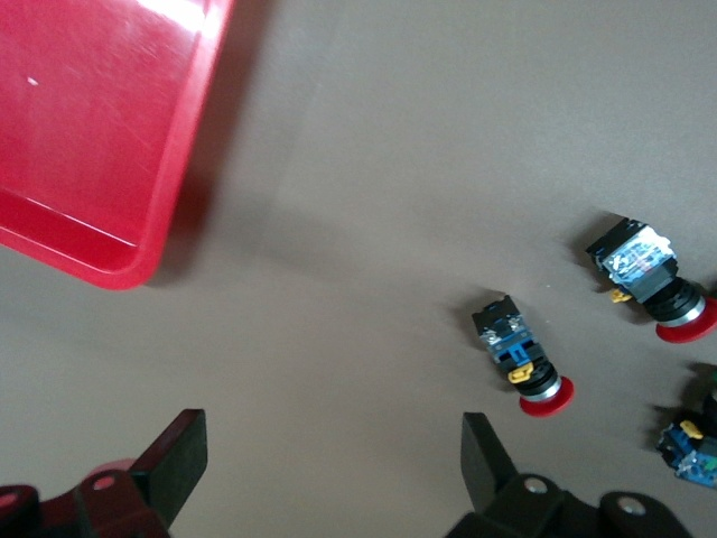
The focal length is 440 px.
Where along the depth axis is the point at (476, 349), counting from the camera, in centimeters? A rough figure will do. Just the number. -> 32
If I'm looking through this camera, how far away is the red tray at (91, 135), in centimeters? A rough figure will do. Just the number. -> 29
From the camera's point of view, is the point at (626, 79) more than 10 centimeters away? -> yes
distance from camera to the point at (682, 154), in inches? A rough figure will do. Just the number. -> 10
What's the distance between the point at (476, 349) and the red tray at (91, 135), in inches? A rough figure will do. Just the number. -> 12
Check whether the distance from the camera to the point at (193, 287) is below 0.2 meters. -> no
